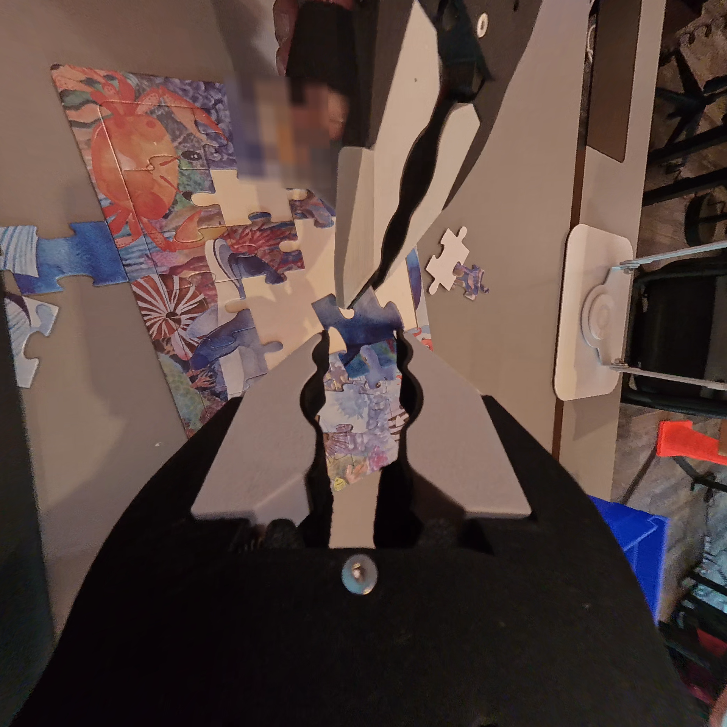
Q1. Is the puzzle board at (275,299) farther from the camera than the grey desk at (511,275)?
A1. No.

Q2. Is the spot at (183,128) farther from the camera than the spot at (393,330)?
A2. Yes.

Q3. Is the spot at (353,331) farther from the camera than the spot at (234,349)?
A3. No.

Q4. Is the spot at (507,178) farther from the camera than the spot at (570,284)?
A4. No.

